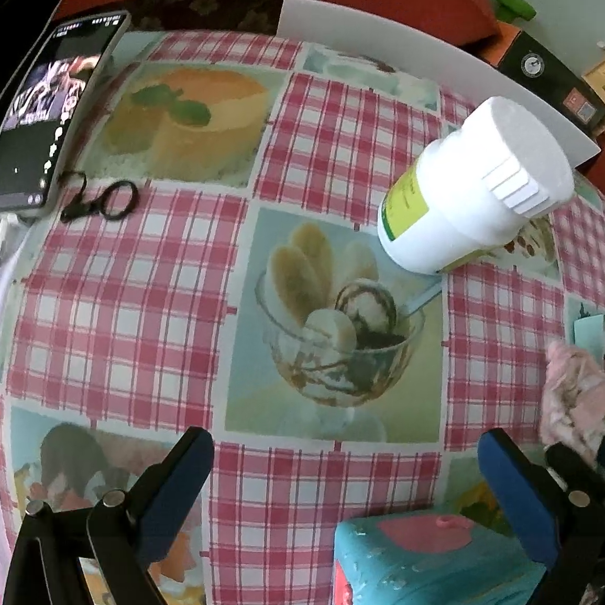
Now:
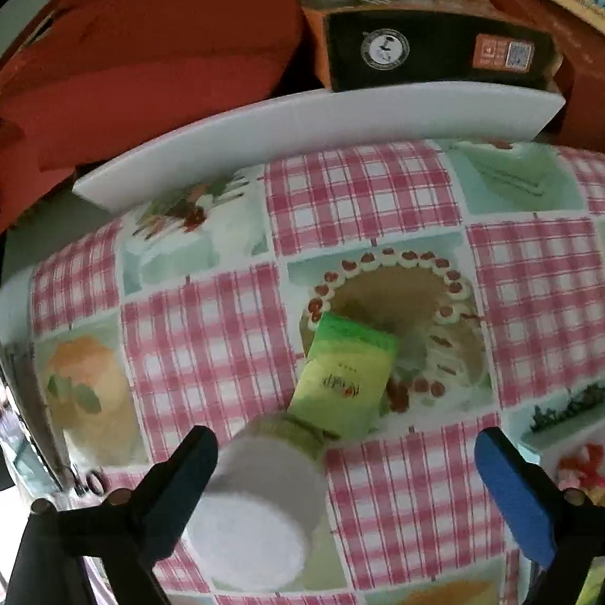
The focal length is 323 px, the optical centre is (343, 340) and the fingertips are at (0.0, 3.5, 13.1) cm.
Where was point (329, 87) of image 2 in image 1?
[494, 65]
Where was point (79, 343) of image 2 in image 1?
[220, 74]
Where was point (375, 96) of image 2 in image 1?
[511, 84]
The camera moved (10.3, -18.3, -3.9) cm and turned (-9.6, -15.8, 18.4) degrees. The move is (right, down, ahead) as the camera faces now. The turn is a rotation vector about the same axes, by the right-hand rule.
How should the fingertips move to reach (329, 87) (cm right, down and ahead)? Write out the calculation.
Match in image 1: (494, 65)
Lens distortion: too large to triangulate
Depth ~ 15.6 cm
Right of the camera ~ -0.9 cm
Down from the camera ~ -15.9 cm
From the fingertips = (right, down, depth) - fingertips = (-0.9, -15.9, 15.6) - (0.0, 3.5, 13.1) = (-0.9, -19.4, 2.5) cm
Between the fingers? no
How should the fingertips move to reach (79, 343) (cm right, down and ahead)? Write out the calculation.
Match in image 1: (220, 74)
Lens distortion: too large to triangulate
Depth ~ 19.0 cm
Right of the camera ~ -20.7 cm
Down from the camera ~ 0.2 cm
From the fingertips = (right, down, depth) - fingertips = (-20.7, 0.2, 19.0) - (0.0, 3.5, 13.1) = (-20.7, -3.3, 5.9) cm
Between the fingers? no
